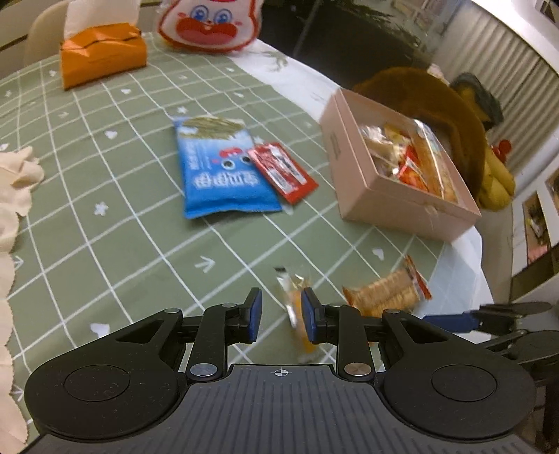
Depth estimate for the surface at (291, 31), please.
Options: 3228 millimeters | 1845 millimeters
1845 millimeters
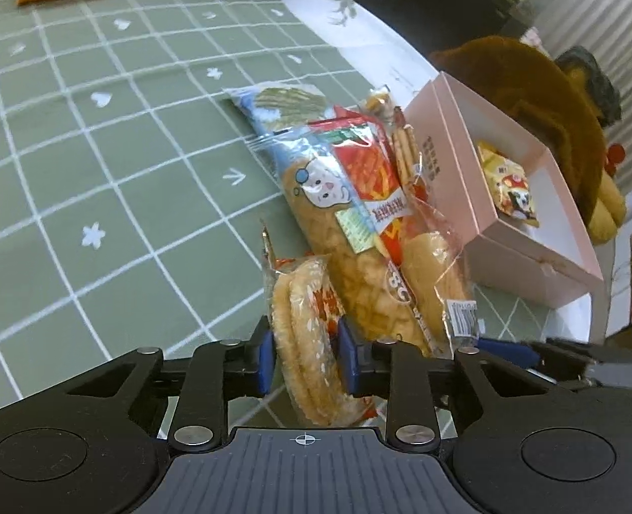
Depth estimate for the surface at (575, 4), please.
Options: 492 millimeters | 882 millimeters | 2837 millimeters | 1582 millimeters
2837 millimeters
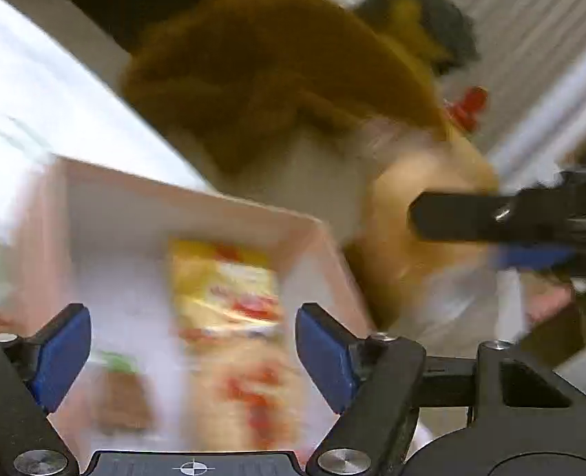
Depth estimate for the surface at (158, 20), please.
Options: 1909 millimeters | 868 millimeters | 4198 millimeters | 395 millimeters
1909 millimeters
